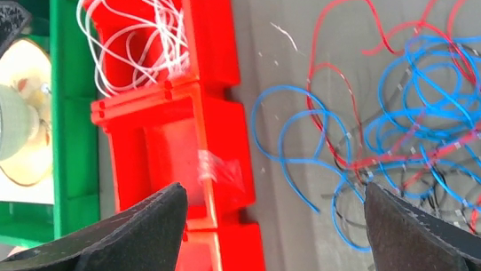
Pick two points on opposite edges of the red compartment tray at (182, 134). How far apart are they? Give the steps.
Real size ~ 12.6 cm
Opposite edges: (161, 88), (198, 228)
Size in the image = sqrt((198 - 161)**2 + (228 - 88)**2) = 145 px
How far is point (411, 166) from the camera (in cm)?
28.3
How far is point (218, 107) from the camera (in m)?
0.314
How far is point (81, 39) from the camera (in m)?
0.437
